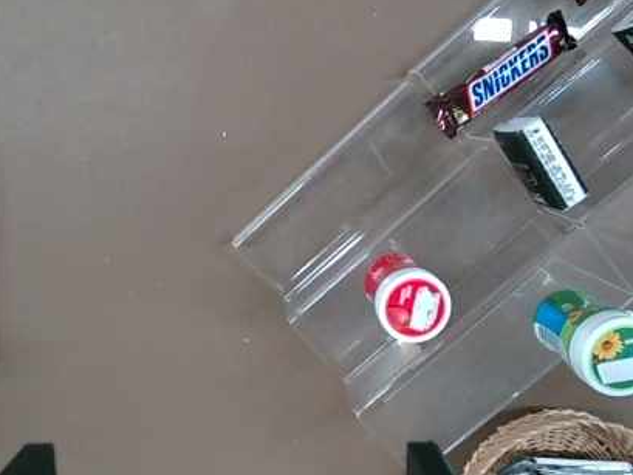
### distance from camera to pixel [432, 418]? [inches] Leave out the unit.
21.5

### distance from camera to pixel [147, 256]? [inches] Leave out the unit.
23.9

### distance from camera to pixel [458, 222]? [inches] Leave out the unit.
24.2

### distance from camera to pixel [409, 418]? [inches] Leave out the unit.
21.7

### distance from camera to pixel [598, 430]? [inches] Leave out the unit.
24.9

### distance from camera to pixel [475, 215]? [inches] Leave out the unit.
24.2

